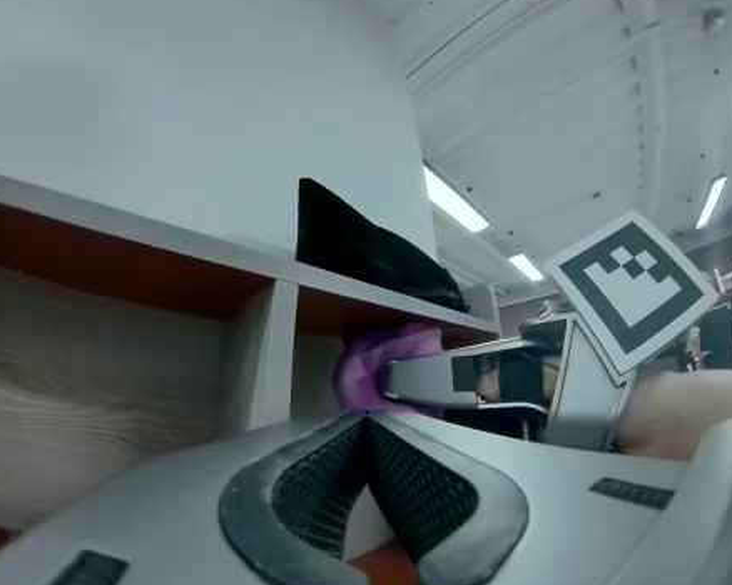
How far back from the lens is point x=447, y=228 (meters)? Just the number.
2.893

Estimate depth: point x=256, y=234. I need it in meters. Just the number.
0.253

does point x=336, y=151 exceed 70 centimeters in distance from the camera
Nope

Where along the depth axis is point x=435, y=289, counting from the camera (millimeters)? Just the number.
237

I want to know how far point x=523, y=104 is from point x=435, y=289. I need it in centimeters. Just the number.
204.7

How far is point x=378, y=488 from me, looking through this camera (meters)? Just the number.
0.091

